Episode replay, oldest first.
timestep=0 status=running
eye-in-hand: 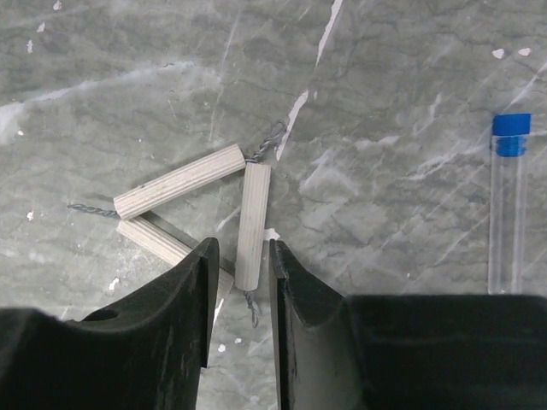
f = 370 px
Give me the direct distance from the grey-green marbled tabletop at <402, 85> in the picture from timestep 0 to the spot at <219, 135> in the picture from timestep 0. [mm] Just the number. 79
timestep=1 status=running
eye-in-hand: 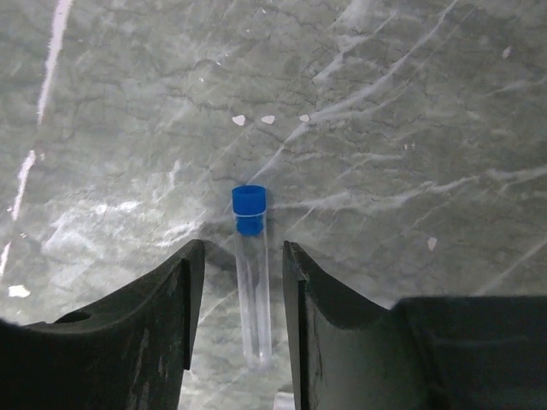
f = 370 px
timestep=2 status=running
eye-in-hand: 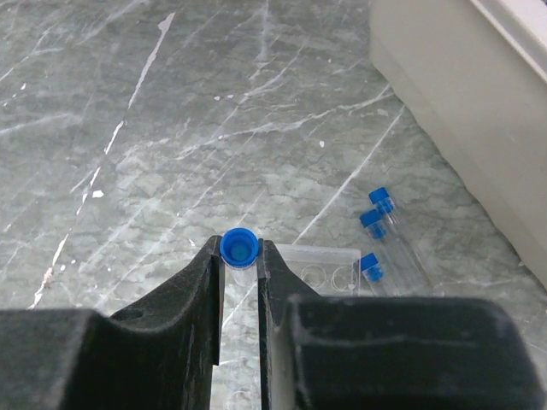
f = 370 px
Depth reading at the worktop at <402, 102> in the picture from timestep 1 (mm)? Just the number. 138
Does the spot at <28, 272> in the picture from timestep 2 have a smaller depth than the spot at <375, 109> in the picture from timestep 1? No.
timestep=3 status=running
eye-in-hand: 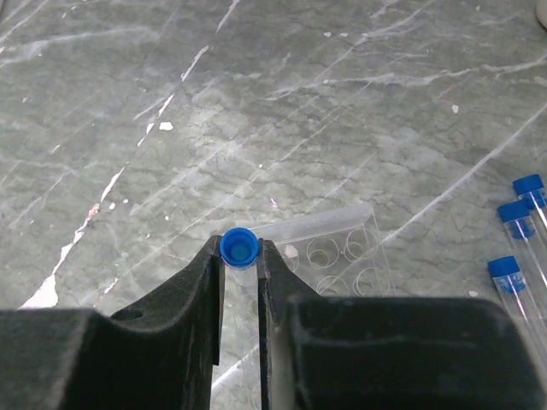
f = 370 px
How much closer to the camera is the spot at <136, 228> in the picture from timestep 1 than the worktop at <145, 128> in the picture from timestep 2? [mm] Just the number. 148
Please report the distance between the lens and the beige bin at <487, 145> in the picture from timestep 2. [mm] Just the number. 215
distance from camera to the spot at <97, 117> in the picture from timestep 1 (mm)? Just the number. 134
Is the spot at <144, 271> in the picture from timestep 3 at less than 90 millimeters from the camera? No.
